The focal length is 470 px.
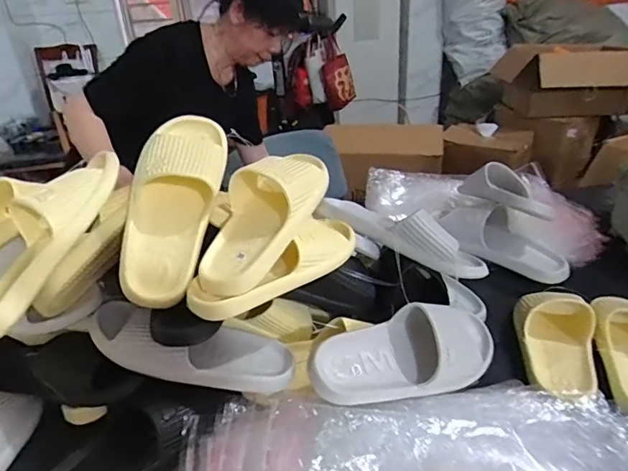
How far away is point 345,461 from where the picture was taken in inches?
19.16

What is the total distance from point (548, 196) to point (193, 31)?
0.897 metres

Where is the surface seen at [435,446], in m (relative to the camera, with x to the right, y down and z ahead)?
(0.132, 0.230, 0.508)

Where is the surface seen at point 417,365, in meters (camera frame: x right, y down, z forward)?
(0.125, 0.158, 0.569)

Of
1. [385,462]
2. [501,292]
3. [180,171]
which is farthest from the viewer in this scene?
[501,292]

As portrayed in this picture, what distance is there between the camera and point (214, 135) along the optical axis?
2.058ft

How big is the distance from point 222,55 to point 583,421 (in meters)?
1.055

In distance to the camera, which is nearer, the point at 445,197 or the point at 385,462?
the point at 385,462

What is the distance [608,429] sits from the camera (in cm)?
52.1

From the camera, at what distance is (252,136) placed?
1.380 meters

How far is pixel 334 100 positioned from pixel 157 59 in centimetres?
188.7

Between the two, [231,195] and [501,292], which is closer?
[231,195]

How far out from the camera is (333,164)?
1820mm

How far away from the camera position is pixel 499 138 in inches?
98.91

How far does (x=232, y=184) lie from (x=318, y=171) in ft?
0.375

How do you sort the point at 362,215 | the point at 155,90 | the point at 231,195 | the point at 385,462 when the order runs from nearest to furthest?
the point at 385,462
the point at 231,195
the point at 362,215
the point at 155,90

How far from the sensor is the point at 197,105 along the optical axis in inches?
44.94

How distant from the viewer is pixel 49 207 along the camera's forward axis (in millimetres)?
532

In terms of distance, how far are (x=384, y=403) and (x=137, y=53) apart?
90.5 centimetres

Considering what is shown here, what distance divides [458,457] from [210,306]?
31.3cm

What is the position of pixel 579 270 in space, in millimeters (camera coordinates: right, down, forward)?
(509, 67, 897)

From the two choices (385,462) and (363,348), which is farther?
(363,348)

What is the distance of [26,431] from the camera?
1.901 feet
